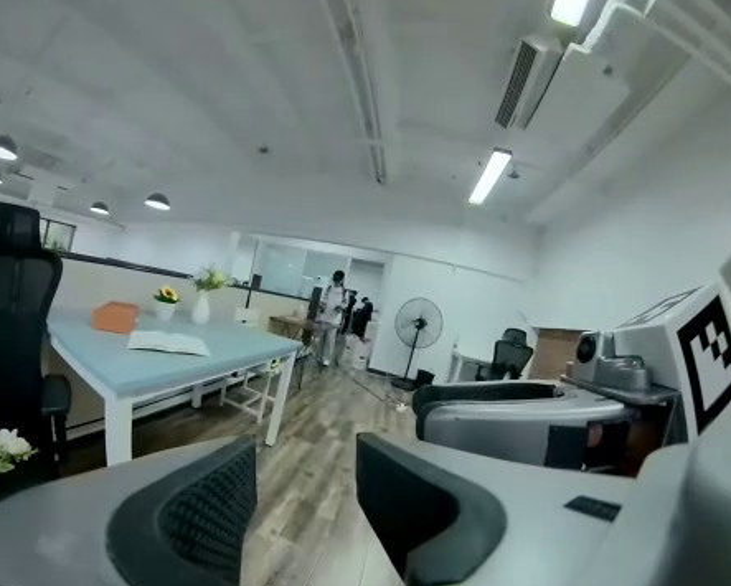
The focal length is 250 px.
**Question:** How far is the surface at (324, 261) from me, looking through this camera?
**Answer:** 501 centimetres

**Question:** Compared to the surface at (348, 534), how much farther from the lens is the surface at (362, 306)?
**Answer:** 381 centimetres

**Question:** How far does the camera sit from the surface at (339, 509)?
**Answer:** 104 centimetres

**Question:** How far away from the viewer does the surface at (415, 122) sit?
**Answer:** 298 centimetres

**Question:** In this picture, how far from the camera is the surface at (345, 230)?
**Answer:** 440 centimetres

**Question:** Between the surface at (339, 509) and the surface at (362, 306), what's the distance?
**Answer:** 376 centimetres

